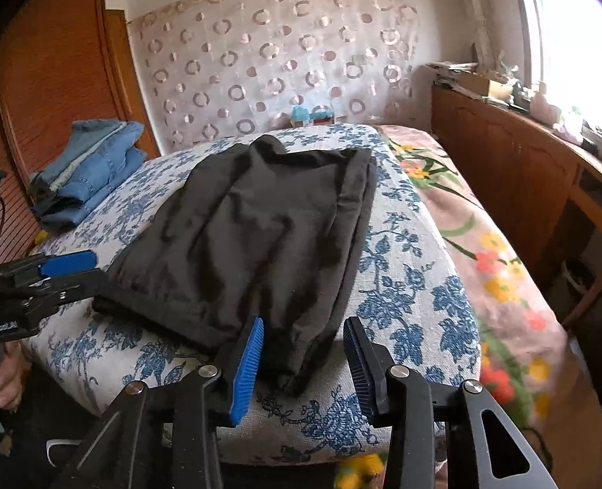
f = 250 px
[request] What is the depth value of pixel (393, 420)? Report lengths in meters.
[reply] 0.062 meters, roughly.
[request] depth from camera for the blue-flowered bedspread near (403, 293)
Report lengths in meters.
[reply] Maybe 0.154 meters.
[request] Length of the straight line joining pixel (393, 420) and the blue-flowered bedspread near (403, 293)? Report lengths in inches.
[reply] That's roughly 4.0 inches.
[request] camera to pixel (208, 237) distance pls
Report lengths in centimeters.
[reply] Around 19.6 centimeters.
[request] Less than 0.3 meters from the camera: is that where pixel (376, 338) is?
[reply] Yes.
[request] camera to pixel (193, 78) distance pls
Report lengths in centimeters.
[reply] 173.3 centimeters, roughly.
